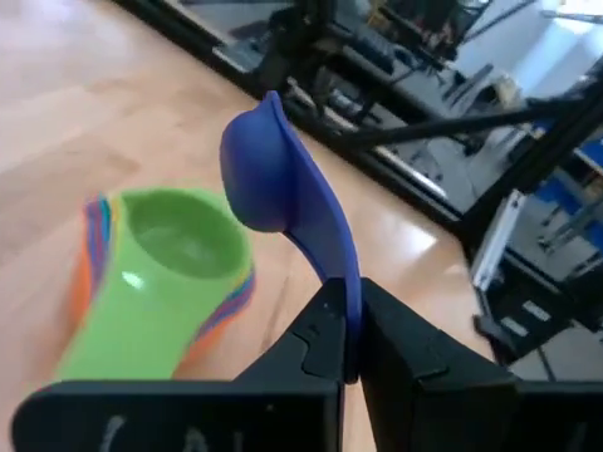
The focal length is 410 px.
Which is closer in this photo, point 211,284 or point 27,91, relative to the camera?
point 211,284

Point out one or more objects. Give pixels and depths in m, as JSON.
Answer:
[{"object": "navy cup", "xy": [265, 170], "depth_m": 0.122}]

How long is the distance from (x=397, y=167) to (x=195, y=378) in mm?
479

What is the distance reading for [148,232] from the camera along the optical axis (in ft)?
0.63

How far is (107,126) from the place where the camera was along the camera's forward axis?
32.8cm

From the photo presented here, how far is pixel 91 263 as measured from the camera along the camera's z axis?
0.16 metres

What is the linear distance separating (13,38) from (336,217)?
1.249ft

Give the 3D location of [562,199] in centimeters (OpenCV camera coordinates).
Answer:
(284.3, -29.4, 437.8)

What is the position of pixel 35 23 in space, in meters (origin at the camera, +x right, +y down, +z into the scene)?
(-0.249, -0.190, 0.381)

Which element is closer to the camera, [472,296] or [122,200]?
[122,200]

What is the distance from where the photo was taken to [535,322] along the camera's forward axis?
2.038 ft

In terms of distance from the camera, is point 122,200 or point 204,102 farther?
point 204,102

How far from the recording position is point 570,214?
13.658ft

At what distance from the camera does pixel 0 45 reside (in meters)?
0.33

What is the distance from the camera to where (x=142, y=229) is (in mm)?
188

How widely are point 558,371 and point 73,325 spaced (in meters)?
2.74

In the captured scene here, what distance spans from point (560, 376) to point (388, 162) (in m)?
2.33

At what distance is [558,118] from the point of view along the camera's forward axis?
0.51 m
